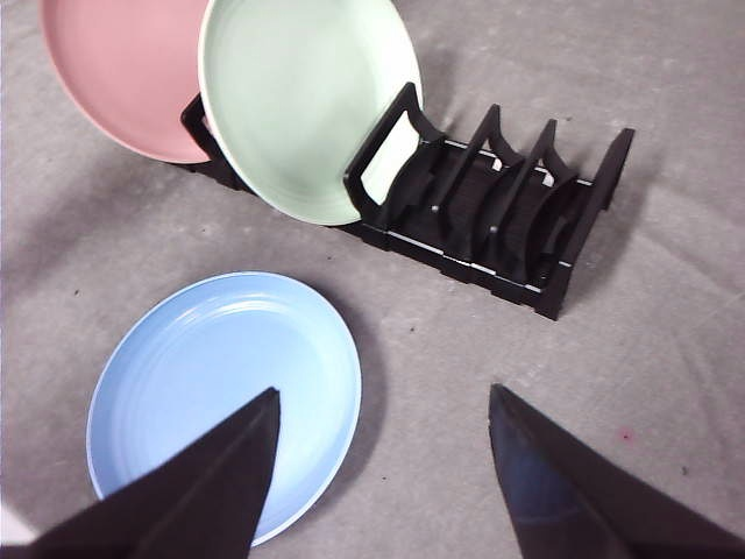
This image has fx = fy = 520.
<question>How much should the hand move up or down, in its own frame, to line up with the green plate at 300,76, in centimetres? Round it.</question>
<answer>Shift 7cm up.</answer>
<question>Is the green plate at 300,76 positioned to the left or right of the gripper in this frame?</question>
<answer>For the green plate at 300,76, it's left.</answer>
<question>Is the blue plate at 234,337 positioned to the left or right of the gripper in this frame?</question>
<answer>For the blue plate at 234,337, it's left.</answer>
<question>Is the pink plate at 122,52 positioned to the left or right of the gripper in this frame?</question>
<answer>For the pink plate at 122,52, it's left.</answer>
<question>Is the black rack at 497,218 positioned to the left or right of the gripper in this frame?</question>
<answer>For the black rack at 497,218, it's right.</answer>
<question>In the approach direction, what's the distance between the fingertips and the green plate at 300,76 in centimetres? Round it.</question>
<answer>33cm forward.</answer>
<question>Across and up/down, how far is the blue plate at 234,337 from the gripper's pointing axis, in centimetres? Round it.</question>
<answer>It's 12cm left and 12cm down in the gripper's frame.</answer>
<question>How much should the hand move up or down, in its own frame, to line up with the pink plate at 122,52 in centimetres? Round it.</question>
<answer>Roughly 9cm up.</answer>
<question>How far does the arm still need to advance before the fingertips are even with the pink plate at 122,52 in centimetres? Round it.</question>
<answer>Around 38cm to go.</answer>
